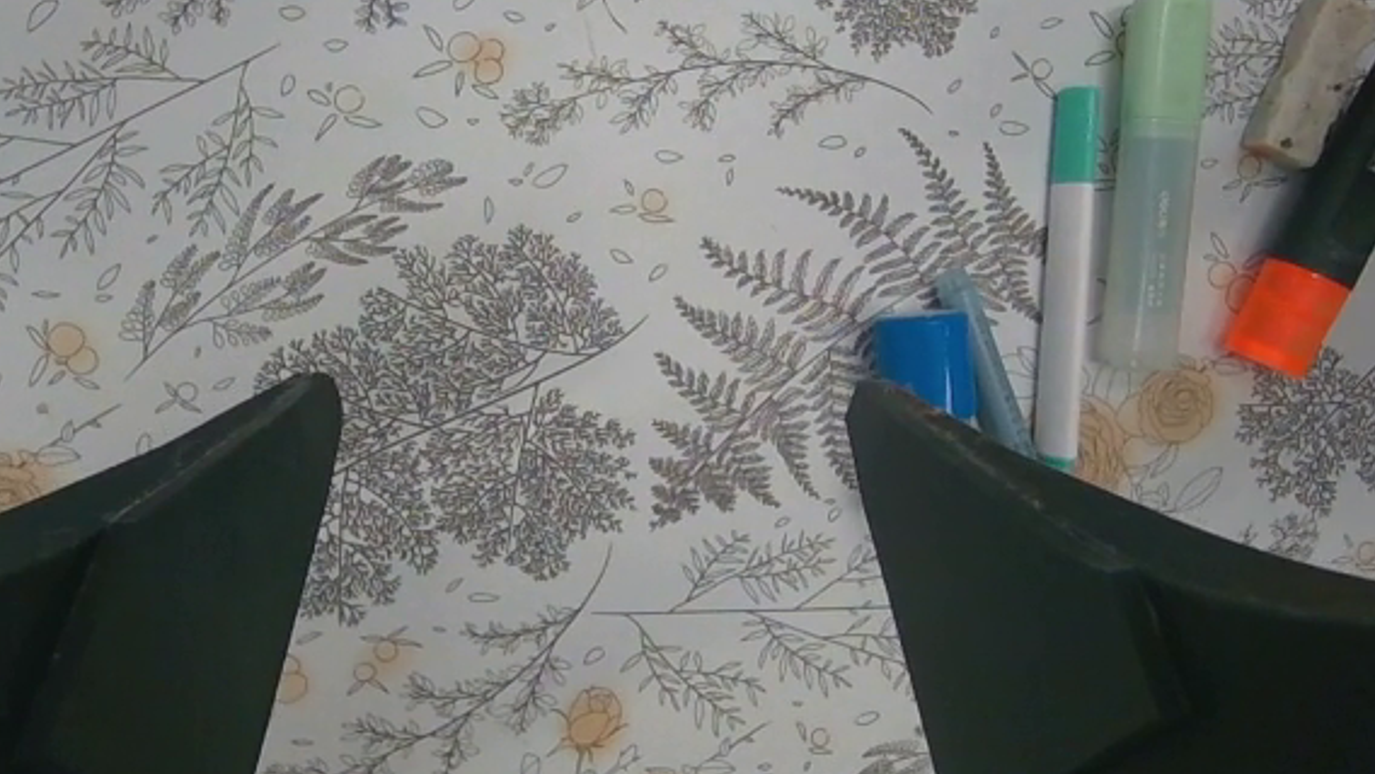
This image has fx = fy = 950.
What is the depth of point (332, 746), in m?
0.285
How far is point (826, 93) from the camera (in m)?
0.292
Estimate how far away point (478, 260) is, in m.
0.283
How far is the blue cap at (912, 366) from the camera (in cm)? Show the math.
True size ≈ 2.7 cm
Endpoints: (875, 366), (971, 366)
Size in the image = 971 - 875 = 96 px
Depth = focal length × true size / size in the image = 950 × 2.7 / 96 = 26.7 cm
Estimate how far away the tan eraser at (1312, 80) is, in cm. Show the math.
True size ≈ 2.4 cm
Endpoints: (1280, 66), (1349, 96)
Size in the image = √((1349 - 1280)² + (96 - 66)²) = 75 px
Depth = focal length × true size / size in the image = 950 × 2.4 / 75 = 30.4 cm
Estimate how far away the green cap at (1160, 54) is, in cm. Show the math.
True size ≈ 2.4 cm
Endpoints: (1123, 52), (1207, 57)
Size in the image = √((1207 - 1123)² + (57 - 52)²) = 84 px
Depth = focal length × true size / size in the image = 950 × 2.4 / 84 = 27.1 cm
